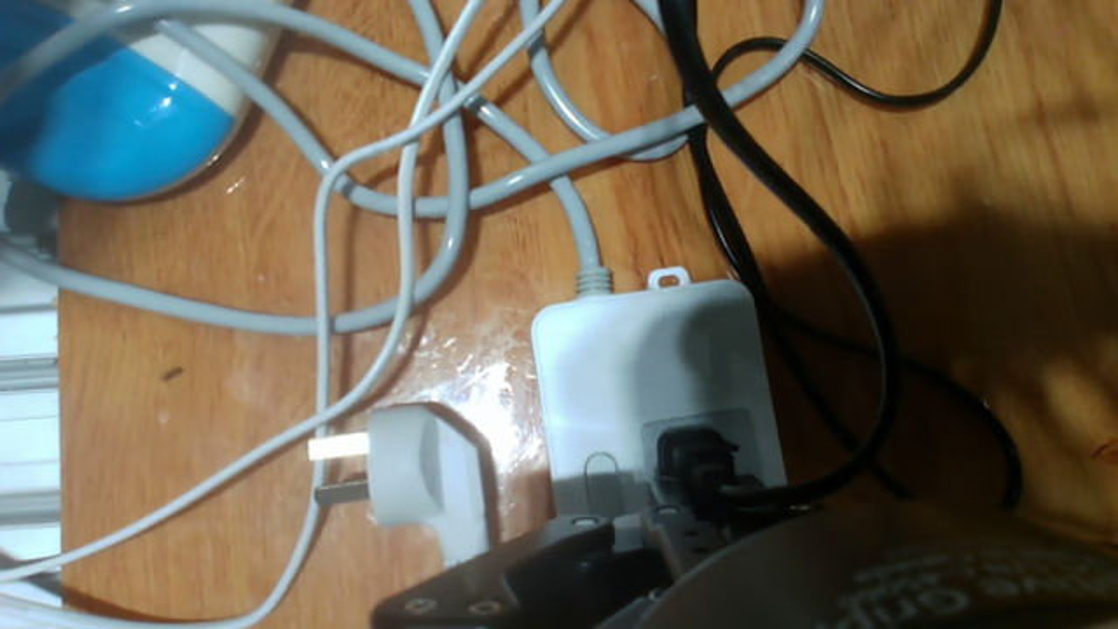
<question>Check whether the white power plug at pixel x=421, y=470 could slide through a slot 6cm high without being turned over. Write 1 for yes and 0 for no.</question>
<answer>1</answer>
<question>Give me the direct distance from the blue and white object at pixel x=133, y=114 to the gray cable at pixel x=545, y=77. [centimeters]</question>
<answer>about 13.2cm</answer>
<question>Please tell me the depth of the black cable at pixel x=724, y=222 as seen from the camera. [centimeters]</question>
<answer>about 26.8cm</answer>
